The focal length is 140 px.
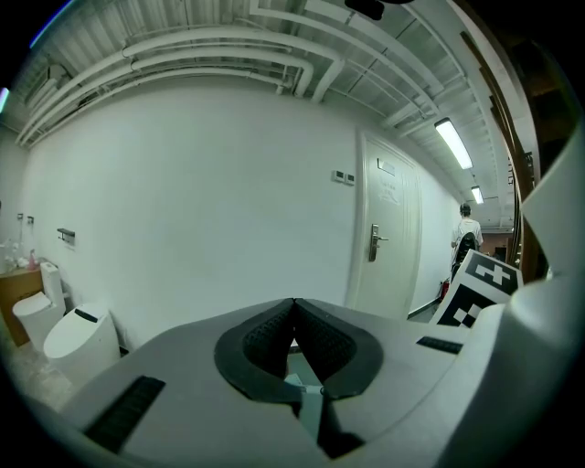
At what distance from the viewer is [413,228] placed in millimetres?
1525

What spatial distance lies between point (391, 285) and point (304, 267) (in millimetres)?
1194

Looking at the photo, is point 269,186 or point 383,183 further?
point 383,183

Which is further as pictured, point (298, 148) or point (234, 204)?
point (298, 148)

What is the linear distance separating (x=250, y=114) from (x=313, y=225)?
112.4 centimetres

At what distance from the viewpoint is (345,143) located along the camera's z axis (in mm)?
1222

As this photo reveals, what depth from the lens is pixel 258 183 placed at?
98.2 centimetres

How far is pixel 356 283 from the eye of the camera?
1.218 metres

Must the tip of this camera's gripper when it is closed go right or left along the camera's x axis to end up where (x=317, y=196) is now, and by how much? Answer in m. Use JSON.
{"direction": "right", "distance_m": 0.204}

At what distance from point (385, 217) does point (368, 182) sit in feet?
1.396

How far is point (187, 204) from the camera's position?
0.834 m

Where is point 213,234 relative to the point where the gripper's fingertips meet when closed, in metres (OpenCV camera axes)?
(-0.557, -0.044, 0.777)

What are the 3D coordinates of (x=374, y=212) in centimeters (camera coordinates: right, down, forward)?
(85.2, -21.4, 130.4)

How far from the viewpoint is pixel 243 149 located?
3.123 ft

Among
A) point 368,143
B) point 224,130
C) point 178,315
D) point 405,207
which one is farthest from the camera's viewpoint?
point 405,207

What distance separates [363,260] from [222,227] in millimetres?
1270

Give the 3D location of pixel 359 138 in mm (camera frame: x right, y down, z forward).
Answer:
(757, -1064, 1282)

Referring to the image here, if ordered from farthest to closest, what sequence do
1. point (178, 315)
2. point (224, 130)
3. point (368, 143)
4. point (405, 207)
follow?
point (405, 207), point (368, 143), point (224, 130), point (178, 315)

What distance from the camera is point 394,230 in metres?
1.398

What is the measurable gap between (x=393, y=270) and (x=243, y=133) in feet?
6.811

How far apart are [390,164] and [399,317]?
82.69 inches

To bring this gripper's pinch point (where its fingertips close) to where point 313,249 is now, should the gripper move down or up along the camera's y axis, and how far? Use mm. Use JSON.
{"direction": "down", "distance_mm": 83}

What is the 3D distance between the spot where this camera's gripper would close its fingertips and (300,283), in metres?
1.021

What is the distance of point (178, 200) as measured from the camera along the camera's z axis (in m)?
0.814

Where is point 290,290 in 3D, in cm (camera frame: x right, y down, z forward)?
(-1.5, 45.2, 104.2)

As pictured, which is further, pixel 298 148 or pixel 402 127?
pixel 402 127

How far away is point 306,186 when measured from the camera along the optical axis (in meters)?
1.090
